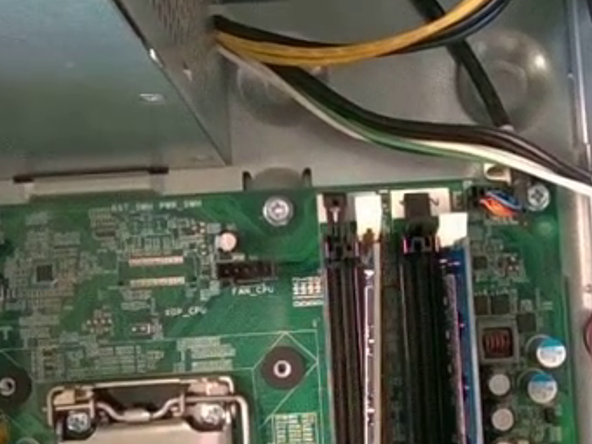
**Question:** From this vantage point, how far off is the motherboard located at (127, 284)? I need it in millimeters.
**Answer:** Roughly 193 millimeters.

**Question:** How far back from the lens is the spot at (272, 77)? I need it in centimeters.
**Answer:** Approximately 18.7 centimeters.

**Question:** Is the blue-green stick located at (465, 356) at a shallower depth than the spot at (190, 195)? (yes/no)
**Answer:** Yes.

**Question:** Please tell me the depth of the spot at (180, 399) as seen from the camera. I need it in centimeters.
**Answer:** Somewhere near 18.5 centimeters.

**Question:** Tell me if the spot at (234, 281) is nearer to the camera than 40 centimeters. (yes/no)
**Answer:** Yes.

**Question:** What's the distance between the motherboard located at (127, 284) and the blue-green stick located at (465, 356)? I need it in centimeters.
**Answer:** Looks like 9.3 centimeters.

